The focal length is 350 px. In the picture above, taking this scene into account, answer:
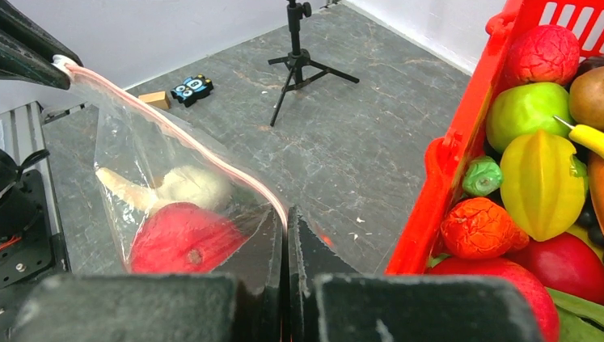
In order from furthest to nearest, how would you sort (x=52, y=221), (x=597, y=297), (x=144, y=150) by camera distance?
(x=52, y=221) → (x=597, y=297) → (x=144, y=150)

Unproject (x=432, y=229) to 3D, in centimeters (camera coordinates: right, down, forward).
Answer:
(6.7, 3.0, 18.0)

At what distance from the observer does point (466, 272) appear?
21.9 centimetres

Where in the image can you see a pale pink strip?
(192, 142)

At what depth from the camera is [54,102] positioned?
27.31 inches

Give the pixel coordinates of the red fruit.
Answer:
(179,239)

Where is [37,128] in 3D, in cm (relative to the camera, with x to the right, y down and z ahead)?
(-49.0, -7.9, 62.5)

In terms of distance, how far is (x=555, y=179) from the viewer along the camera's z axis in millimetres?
289

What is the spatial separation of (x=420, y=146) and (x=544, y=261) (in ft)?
0.892

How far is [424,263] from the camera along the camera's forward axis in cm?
18.6

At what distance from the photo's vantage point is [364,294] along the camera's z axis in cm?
3.3

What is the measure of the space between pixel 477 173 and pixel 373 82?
1.314 ft

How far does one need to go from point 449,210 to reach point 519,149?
0.134 m

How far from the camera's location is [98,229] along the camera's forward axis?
478mm

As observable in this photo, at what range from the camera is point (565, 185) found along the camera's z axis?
11.38 inches

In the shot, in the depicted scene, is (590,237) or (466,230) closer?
(466,230)

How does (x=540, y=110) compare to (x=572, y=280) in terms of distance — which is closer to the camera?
(x=572, y=280)

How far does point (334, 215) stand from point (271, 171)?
0.119 metres

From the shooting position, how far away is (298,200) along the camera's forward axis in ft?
1.597
